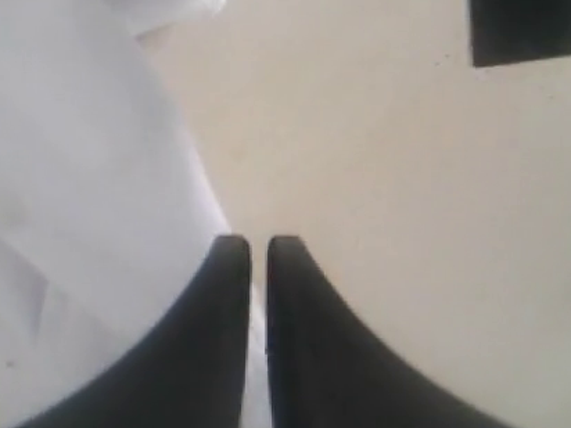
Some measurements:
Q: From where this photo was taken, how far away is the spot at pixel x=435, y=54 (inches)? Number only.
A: 12
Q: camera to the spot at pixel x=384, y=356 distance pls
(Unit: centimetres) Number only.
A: 9
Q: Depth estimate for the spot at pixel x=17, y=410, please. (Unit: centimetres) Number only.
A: 22
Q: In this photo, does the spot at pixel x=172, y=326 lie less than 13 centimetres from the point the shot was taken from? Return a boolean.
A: True
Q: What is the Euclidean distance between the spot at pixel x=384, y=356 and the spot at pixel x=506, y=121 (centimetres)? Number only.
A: 26
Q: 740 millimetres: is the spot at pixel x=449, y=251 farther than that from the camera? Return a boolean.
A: False
